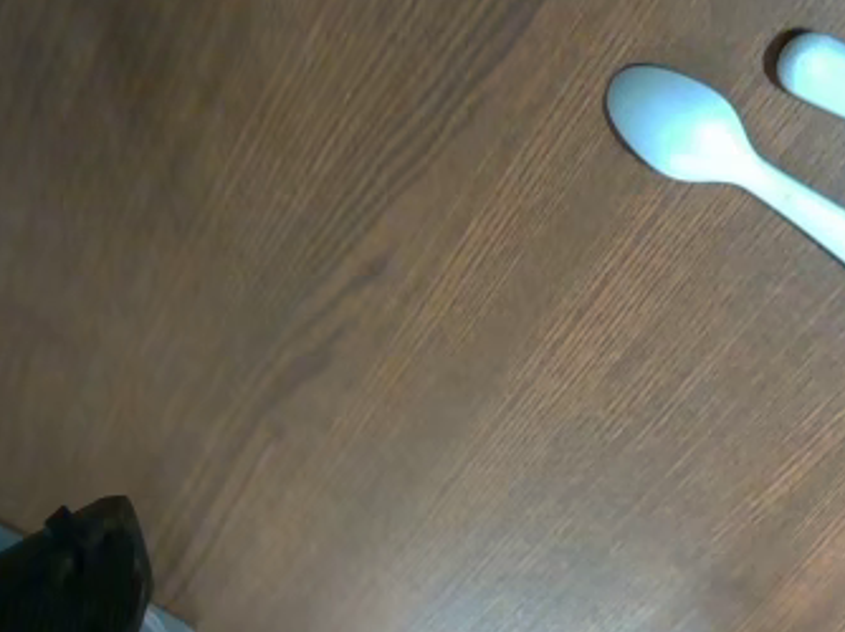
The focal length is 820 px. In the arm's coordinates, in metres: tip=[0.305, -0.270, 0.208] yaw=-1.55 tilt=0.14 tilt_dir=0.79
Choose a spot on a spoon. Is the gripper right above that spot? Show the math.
Spoon: pixel (676, 120)
Going straight down, the gripper lands at: (603, 148)
Offset right in the picture: about 0.024 m
Offset up in the picture: about 0.012 m
Picture right, in the arm's axes = (cos(yaw), sin(yaw)) = (cos(-1.55), sin(-1.55)) = (0.021, -1.000)
Picture up, in the arm's axes = (-sin(yaw), cos(yaw)) = (1.000, 0.021)
Move = offset right * picture right + offset up * picture up = 0.024 * (0.021, -1.000) + 0.012 * (1.000, 0.021) = (0.013, -0.024) m
Target = tip + move = (0.305, -0.270) + (0.013, -0.024) = (0.318, -0.294) m
Length of the move = sqrt(0.013^2 + (-0.024)^2) = 0.027 m
Lined up (within 0.02 m)? 0.027 >= 0.02, so no
